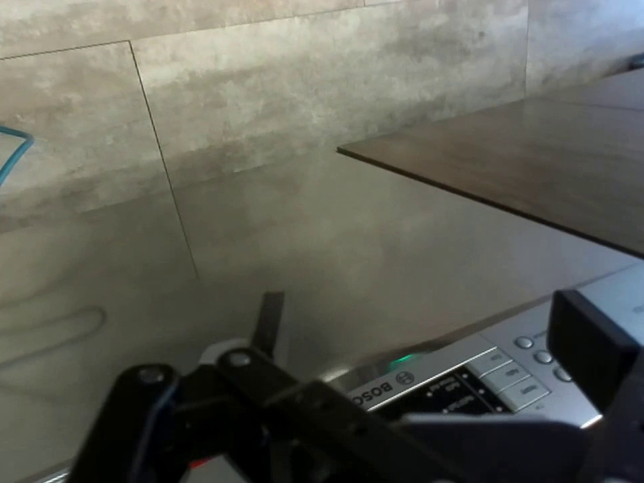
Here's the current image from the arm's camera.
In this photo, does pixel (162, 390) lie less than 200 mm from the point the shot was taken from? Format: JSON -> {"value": true}
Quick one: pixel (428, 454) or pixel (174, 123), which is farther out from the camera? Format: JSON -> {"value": "pixel (174, 123)"}
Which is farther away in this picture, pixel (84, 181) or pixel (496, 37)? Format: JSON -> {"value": "pixel (496, 37)"}
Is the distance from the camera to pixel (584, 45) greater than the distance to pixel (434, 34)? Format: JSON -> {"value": true}
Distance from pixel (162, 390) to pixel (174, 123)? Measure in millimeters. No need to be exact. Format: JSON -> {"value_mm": 876}
